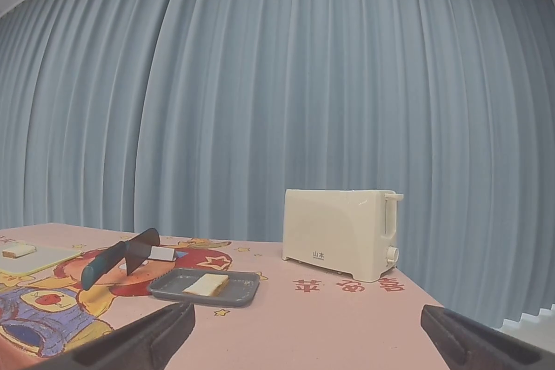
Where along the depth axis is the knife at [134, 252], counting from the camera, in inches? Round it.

15 in

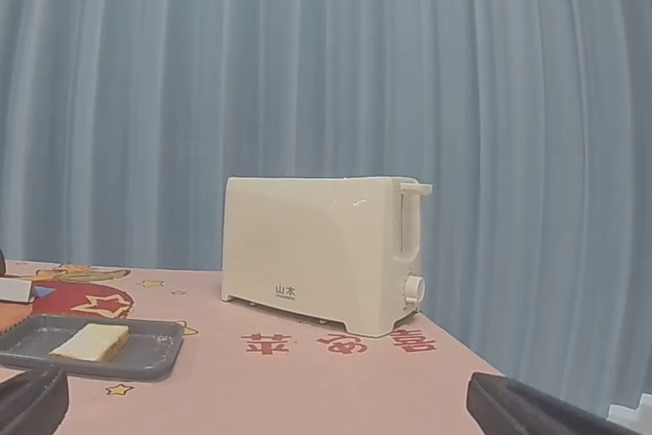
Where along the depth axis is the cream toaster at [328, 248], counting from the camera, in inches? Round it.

17 in

